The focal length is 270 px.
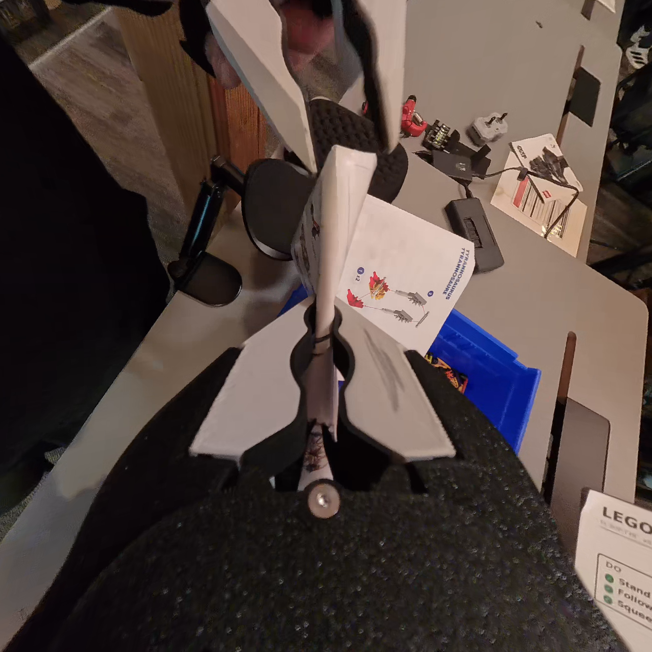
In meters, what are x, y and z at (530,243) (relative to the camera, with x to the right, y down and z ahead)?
(0.380, -0.153, 0.509)

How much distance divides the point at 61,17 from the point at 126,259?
2236 millimetres

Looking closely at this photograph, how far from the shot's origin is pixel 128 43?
1.404ft

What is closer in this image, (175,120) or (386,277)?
(386,277)

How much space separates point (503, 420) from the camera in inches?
12.85

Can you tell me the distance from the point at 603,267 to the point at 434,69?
73.7cm

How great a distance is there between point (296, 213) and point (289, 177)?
0.044 metres

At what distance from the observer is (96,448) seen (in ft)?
0.946

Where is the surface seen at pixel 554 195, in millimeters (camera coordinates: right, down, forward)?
(629, -360, 754)

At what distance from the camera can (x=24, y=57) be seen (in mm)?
1320

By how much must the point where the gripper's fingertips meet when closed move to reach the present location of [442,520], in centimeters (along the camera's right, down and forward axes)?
(2.0, 5.0, -10.4)

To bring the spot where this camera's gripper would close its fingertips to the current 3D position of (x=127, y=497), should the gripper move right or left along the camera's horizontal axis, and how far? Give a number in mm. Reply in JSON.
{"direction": "left", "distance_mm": 40}

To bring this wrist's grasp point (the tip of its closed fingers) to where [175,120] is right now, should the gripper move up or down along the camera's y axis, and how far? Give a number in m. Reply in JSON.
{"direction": "up", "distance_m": 0.382}

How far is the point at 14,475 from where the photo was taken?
0.896ft

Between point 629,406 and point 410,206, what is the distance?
1.713 ft

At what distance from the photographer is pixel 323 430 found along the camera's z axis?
162 mm

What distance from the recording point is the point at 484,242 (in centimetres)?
45.4

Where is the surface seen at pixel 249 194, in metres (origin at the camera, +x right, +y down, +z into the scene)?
(-0.080, -0.139, 0.288)

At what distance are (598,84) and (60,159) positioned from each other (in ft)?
5.063

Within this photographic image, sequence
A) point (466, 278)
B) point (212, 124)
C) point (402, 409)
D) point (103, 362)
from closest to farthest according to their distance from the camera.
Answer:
point (402, 409) < point (466, 278) < point (103, 362) < point (212, 124)

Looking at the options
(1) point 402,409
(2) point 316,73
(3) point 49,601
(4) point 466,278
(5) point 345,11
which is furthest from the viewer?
(2) point 316,73

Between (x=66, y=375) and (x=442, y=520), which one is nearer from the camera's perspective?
(x=442, y=520)

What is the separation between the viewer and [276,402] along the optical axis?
0.076m

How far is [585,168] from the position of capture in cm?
82.2

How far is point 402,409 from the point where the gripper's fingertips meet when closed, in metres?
0.089

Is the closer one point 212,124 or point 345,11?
point 345,11

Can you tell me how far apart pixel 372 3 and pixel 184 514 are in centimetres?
17.1
